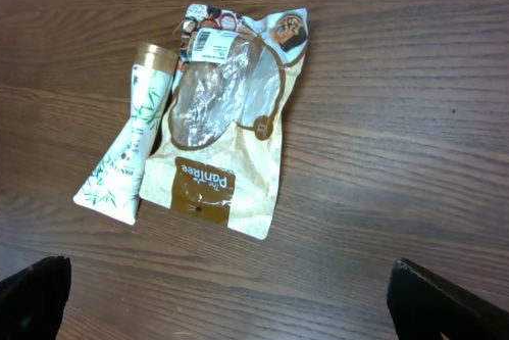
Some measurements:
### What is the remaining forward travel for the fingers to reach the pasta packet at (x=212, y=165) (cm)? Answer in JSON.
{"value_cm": 23.8}

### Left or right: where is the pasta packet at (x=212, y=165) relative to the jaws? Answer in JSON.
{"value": "left"}

